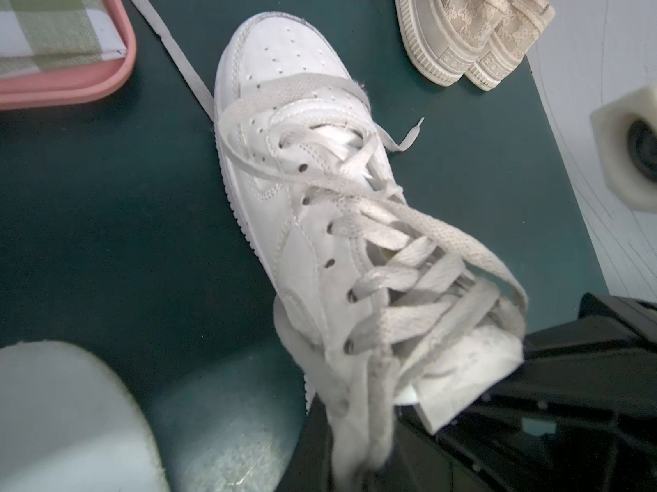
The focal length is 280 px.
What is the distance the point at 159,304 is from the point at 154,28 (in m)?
0.142

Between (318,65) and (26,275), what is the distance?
0.156 meters

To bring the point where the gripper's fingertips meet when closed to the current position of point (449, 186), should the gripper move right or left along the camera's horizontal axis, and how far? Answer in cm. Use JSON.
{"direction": "right", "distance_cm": 10.9}

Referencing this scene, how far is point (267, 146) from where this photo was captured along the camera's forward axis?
11.7 cm

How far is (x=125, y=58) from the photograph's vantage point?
13.7cm

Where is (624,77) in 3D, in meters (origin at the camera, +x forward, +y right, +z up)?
(0.345, 0.409, 0.218)

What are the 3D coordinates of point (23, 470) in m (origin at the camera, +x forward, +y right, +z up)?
(0.105, -0.105, -0.073)

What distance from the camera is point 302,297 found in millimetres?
91

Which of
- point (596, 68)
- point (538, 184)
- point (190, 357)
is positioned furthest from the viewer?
point (596, 68)

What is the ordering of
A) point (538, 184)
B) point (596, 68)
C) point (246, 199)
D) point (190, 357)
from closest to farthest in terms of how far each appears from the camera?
point (246, 199) < point (190, 357) < point (538, 184) < point (596, 68)

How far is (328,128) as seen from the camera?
0.415 feet

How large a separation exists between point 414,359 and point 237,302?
0.356ft

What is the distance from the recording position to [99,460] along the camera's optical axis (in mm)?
113

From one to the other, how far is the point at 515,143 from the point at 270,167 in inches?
13.72

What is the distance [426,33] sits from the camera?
0.787ft

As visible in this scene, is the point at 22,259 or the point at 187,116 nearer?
the point at 22,259

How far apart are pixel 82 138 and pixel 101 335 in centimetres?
8.6

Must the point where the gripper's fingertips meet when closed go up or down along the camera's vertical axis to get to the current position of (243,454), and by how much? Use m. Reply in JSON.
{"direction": "down", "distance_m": 0.049}

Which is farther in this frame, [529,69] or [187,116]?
[529,69]

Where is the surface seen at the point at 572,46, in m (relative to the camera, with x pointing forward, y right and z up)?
(0.379, 0.366, 0.280)

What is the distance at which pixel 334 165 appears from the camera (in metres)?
0.113

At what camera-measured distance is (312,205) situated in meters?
0.102

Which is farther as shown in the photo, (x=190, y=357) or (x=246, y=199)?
(x=190, y=357)

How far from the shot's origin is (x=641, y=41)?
0.327 metres

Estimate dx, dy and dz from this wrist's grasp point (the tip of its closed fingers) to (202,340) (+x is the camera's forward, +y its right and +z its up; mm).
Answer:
(48, -70, 4)

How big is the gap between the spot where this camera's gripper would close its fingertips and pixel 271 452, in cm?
8.3

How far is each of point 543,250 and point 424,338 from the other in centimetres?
33.4
